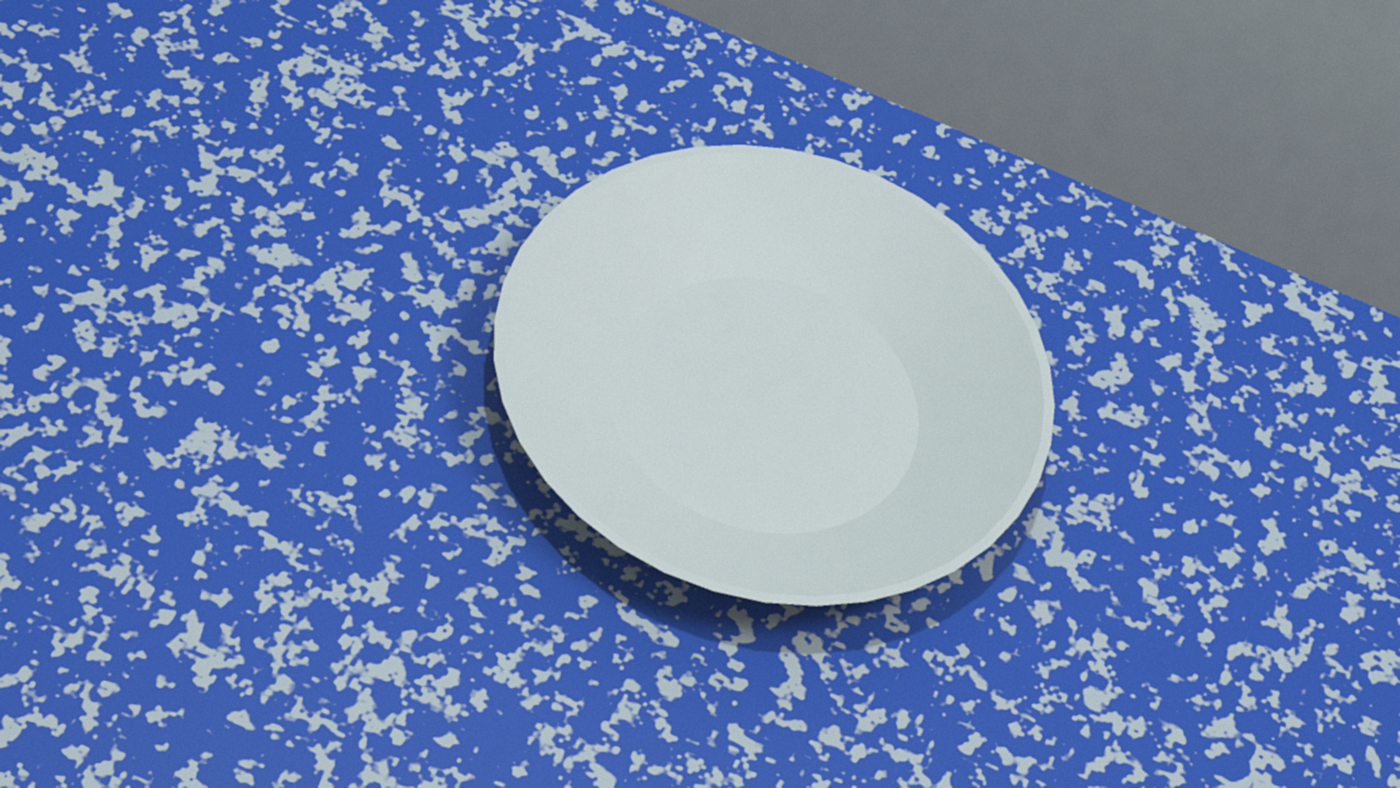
(1) How much distance separates the camera from pixel x=987, y=136?
Solution: About 1186mm from the camera.
(2) When you look at this picture and think about how far things are from the camera, which would you say is nearer, pixel x=707, y=12 or the plate at x=773, y=375?
Solution: The plate at x=773, y=375 sits closer.
(3) what is distance of pixel x=862, y=394 to the camera
Solution: 918mm, roughly.
